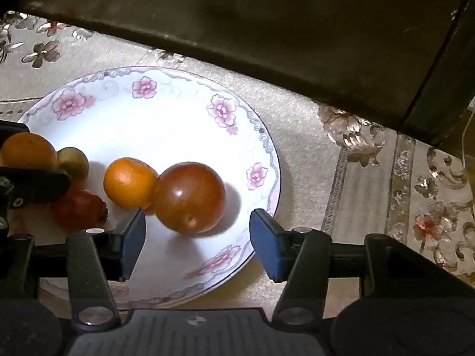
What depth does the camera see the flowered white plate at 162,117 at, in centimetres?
25.3 centimetres
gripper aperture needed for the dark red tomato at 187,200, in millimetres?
40 millimetres
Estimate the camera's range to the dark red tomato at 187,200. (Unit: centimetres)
17.4 centimetres
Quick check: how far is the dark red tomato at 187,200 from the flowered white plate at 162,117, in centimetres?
9.4 centimetres
